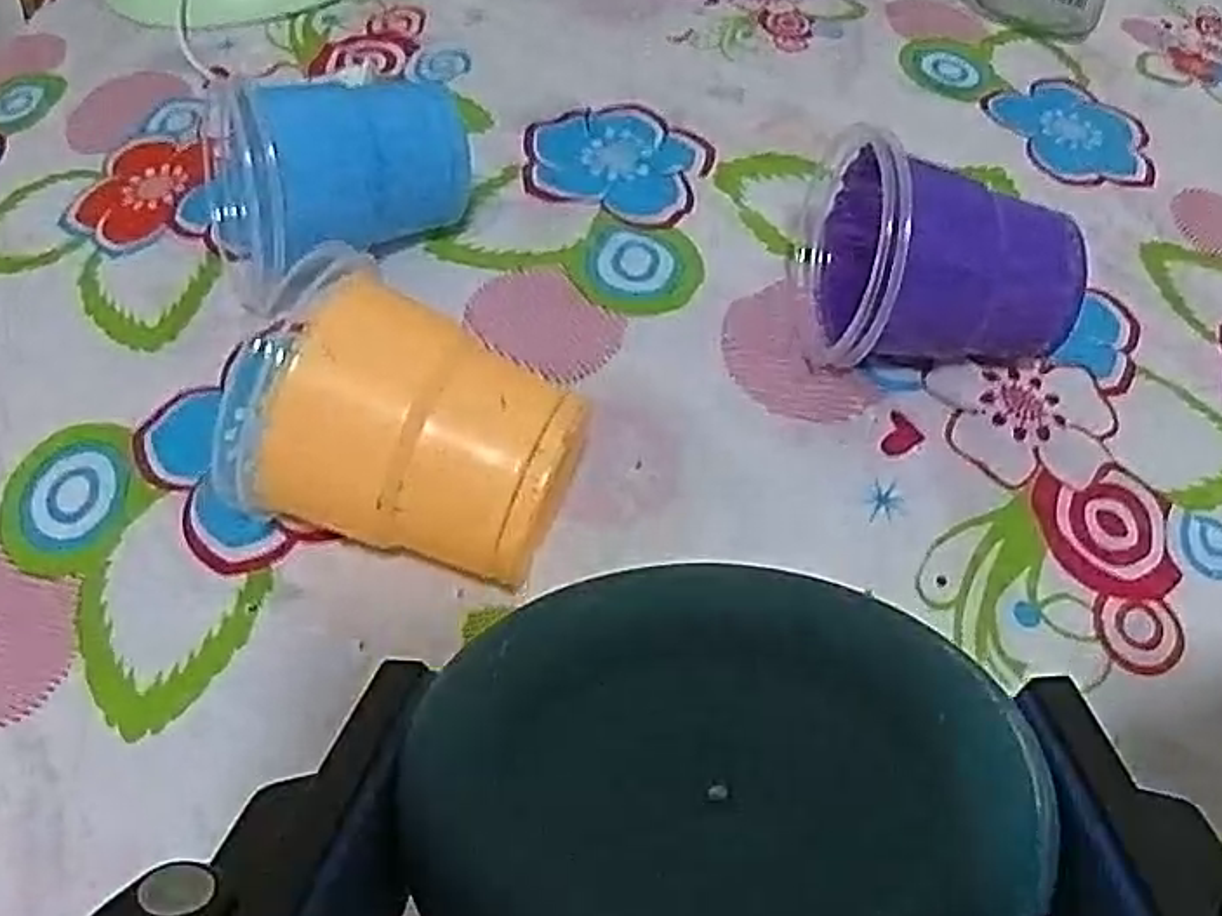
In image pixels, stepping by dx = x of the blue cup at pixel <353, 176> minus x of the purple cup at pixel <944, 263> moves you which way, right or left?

left

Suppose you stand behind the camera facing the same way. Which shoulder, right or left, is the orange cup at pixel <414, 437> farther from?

right

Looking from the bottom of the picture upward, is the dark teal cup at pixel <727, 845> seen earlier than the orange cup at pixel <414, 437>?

yes

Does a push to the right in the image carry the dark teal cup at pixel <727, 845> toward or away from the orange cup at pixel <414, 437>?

away from

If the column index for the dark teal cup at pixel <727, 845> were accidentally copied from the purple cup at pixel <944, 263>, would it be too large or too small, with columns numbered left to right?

too large

